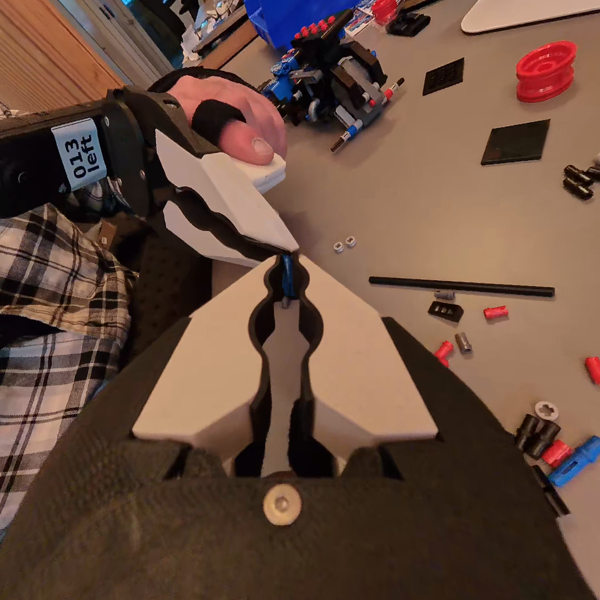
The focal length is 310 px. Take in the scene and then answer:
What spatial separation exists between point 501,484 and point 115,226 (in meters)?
0.738

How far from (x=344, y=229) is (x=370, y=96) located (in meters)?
0.127

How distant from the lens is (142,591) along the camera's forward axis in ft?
0.136

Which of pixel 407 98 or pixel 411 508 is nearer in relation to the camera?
pixel 411 508

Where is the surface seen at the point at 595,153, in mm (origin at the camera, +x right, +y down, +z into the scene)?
(166, -84, 181)

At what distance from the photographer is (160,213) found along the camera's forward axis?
0.207m

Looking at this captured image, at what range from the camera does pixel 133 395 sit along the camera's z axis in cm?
7.0

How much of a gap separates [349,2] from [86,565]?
2.160 ft

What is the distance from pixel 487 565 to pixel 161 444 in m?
0.056

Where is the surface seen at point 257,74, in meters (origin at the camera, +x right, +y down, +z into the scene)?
(-0.080, -0.417, 0.558)

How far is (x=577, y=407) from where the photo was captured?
135 millimetres

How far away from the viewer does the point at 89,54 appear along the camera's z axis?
2.200ft

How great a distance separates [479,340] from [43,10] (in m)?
0.959

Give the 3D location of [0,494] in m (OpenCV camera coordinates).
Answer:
(-0.187, 0.121, 0.193)

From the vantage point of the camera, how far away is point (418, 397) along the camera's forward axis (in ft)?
0.241

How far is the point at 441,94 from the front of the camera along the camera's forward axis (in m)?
0.272

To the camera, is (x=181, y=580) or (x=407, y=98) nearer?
(x=181, y=580)

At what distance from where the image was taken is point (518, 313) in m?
0.162

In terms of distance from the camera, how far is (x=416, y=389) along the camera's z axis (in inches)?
2.96

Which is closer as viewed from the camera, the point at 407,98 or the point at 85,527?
the point at 85,527
